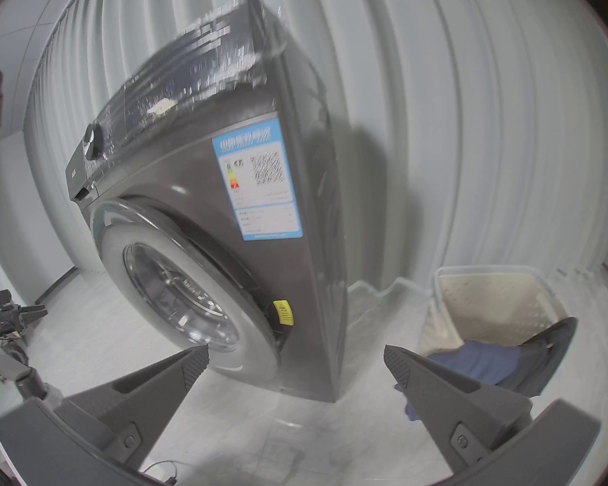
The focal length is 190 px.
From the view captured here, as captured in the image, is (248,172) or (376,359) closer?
(248,172)

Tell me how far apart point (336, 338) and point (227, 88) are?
1.396ft

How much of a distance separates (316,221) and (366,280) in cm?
79.8

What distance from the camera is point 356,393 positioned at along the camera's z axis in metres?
0.504

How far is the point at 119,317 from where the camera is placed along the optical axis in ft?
3.096

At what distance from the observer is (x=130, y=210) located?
0.555 feet

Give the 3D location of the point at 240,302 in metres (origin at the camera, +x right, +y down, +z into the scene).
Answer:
(-0.070, 0.066, 0.199)

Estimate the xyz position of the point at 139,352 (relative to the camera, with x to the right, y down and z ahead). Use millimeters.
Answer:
(-869, 577, 702)

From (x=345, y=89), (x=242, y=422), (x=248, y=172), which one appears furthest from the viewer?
(x=345, y=89)

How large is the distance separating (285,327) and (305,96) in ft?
1.051

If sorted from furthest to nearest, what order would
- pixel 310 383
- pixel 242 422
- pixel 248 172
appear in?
pixel 242 422 > pixel 310 383 > pixel 248 172

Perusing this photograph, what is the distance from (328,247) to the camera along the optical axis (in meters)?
0.276

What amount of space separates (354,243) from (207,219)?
69.9 centimetres

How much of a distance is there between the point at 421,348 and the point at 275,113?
662 mm

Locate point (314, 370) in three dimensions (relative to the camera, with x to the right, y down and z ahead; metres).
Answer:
(0.025, 0.266, 0.352)

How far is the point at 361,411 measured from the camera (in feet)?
1.478

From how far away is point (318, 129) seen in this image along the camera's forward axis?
0.262 metres

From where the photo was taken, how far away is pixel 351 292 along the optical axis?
2.998 ft

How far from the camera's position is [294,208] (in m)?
0.174

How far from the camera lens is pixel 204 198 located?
7.40 inches

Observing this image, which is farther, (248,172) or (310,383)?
(310,383)

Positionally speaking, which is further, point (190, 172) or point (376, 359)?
point (376, 359)

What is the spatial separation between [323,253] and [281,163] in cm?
11.9
